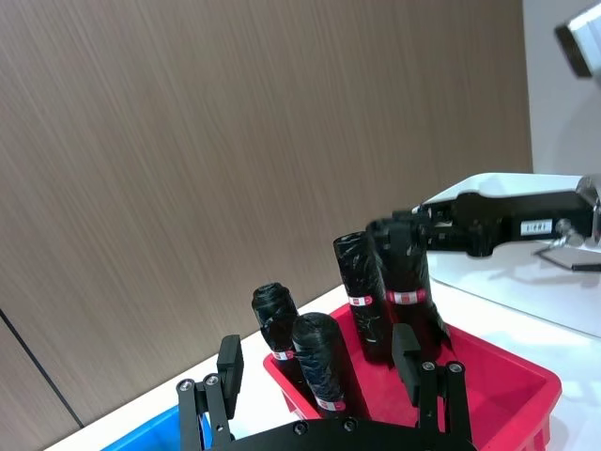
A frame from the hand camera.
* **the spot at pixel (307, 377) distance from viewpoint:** 304 mm.
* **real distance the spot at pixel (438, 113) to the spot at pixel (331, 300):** 403 mm.
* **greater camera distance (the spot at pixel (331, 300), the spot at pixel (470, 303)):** The spot at pixel (331, 300).
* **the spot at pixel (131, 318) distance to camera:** 519 mm.
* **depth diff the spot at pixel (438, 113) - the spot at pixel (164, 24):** 227 mm.
